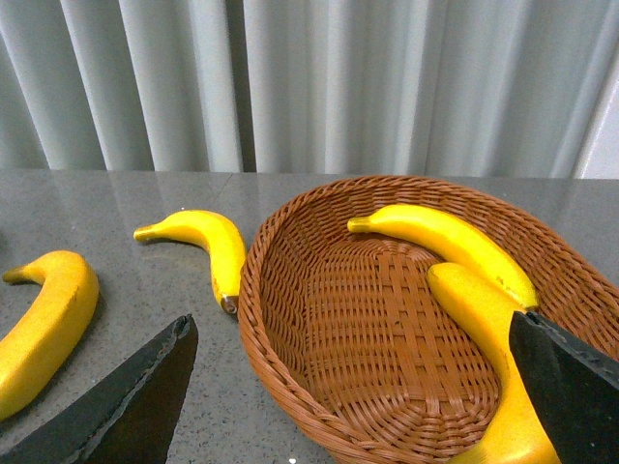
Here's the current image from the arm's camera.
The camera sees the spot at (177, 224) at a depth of 42 centimeters.
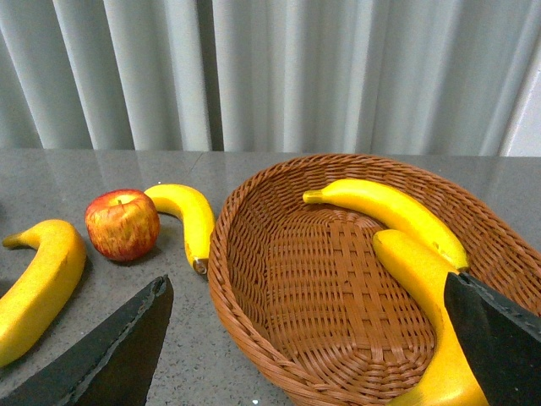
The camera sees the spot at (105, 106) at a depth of 63 centimeters.
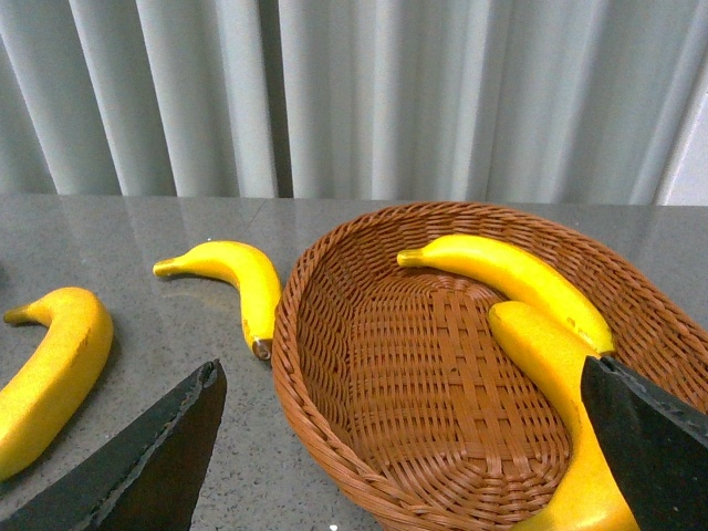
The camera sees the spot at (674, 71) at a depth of 54 centimeters.
